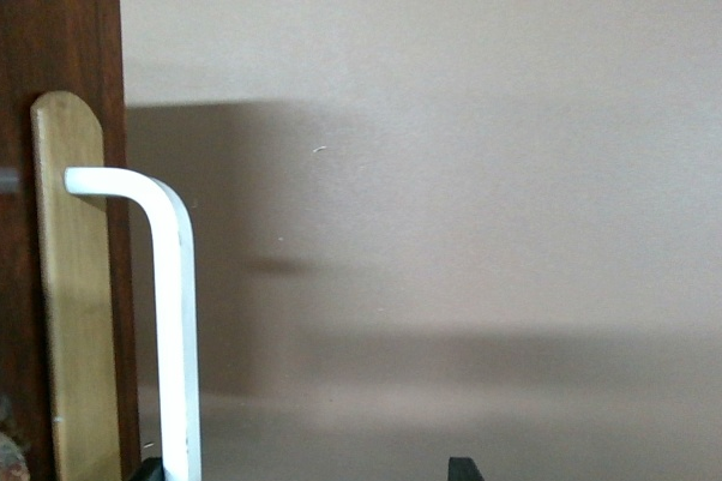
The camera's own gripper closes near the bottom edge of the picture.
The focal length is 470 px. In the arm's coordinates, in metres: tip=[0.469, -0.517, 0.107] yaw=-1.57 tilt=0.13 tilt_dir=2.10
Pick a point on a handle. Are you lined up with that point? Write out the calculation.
Handle: at (176, 360)
Spot straight below the gripper: (345, 368)
Gap right in the picture ≈ -0.033 m
Gap up in the picture ≈ 0.048 m
Picture right, in the arm's axes = (cos(yaw), sin(yaw)) = (cos(-1.57), sin(-1.57)) = (0.001, -1.000)
Picture up, in the arm's axes = (-sin(yaw), cos(yaw)) = (1.000, 0.001)
Move = gap right * picture right + gap up * picture up = -0.033 * (0.001, -1.000) + 0.048 * (1.000, 0.001) = (0.048, 0.033) m
Goal = tip + move = (0.469, -0.517) + (0.048, 0.033) = (0.517, -0.484) m
Length of the move = sqrt(0.048^2 + 0.033^2) = 0.058 m
Lined up (within 0.02 m)? 0.058 >= 0.02, so no
